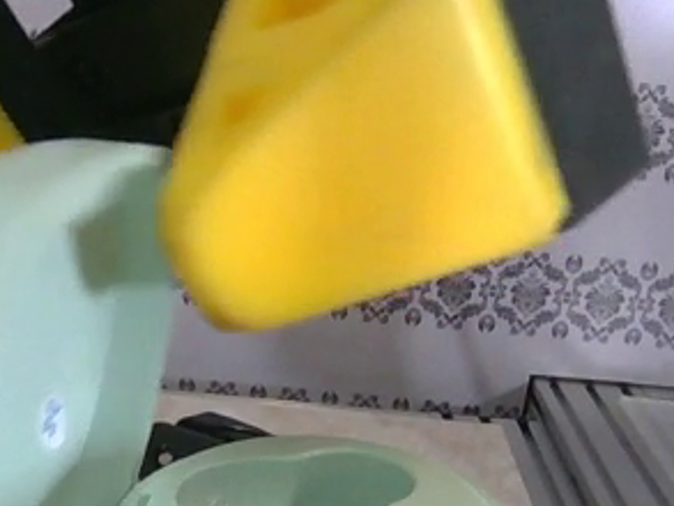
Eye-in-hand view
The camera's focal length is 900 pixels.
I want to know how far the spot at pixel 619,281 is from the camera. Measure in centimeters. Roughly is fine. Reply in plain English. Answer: The camera sees the spot at pixel 619,281 at a depth of 71 cm.
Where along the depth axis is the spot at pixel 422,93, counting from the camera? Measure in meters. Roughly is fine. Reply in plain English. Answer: The spot at pixel 422,93 lies at roughly 0.08 m from the camera.
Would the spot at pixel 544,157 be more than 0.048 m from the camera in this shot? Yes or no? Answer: yes
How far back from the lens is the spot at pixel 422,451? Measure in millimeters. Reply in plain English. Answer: The depth of the spot at pixel 422,451 is 612 mm.
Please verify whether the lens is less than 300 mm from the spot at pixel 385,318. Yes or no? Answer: no
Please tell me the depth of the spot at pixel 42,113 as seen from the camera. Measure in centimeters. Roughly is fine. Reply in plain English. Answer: The camera sees the spot at pixel 42,113 at a depth of 17 cm.
